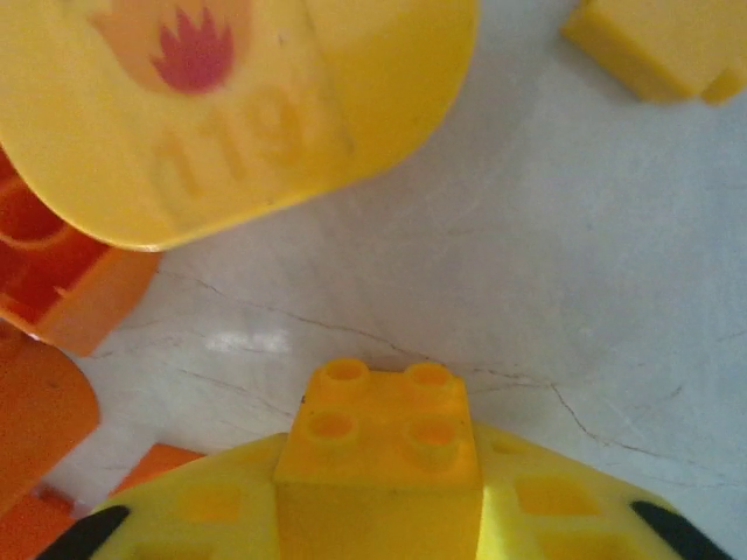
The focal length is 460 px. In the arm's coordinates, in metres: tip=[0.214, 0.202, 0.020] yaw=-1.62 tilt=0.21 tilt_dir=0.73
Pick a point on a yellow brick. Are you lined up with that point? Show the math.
Yellow brick: pixel (379, 478)
Where the gripper would land: (375, 454)
Gap right in the picture: about 0.003 m
Gap up in the picture: about 0.013 m (as if seen from straight overhead; perspective puts the point's pixel below the landing spot)
Picture right, in the arm's axes = (cos(yaw), sin(yaw)) = (cos(-1.62), sin(-1.62)) = (-0.049, -0.999)
Picture up, in the arm's axes = (-sin(yaw), cos(yaw)) = (0.999, -0.049)
Move = gap right * picture right + gap up * picture up = 0.003 * (-0.049, -0.999) + 0.013 * (0.999, -0.049) = (0.013, -0.004) m
Goal = tip + move = (0.214, 0.202) + (0.013, -0.004) = (0.227, 0.198) m
Length of the move = sqrt(0.013^2 + (-0.004)^2) = 0.014 m
Lined up (within 0.02 m)? 0.014 < 0.02, so yes
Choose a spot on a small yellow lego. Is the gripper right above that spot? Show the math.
Small yellow lego: pixel (672, 49)
Where the gripper would land: (375, 454)
Gap right in the picture: about 0.041 m
Gap up in the picture: about 0.071 m
Picture right, in the arm's axes = (cos(yaw), sin(yaw)) = (cos(-1.62), sin(-1.62)) = (-0.049, -0.999)
Picture up, in the arm's axes = (-sin(yaw), cos(yaw)) = (0.999, -0.049)
Move = gap right * picture right + gap up * picture up = 0.041 * (-0.049, -0.999) + 0.071 * (0.999, -0.049) = (0.069, -0.044) m
Goal = tip + move = (0.214, 0.202) + (0.069, -0.044) = (0.283, 0.158) m
Length of the move = sqrt(0.069^2 + (-0.044)^2) = 0.082 m
Lined up (within 0.02 m)? 0.082 >= 0.02, so no
